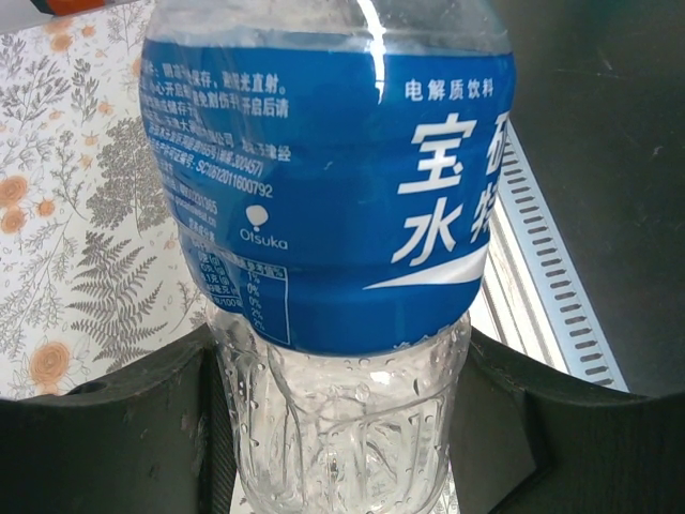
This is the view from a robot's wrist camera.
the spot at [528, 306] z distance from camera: 15 inches
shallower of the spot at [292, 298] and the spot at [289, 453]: The spot at [292, 298]
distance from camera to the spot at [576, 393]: 3 inches
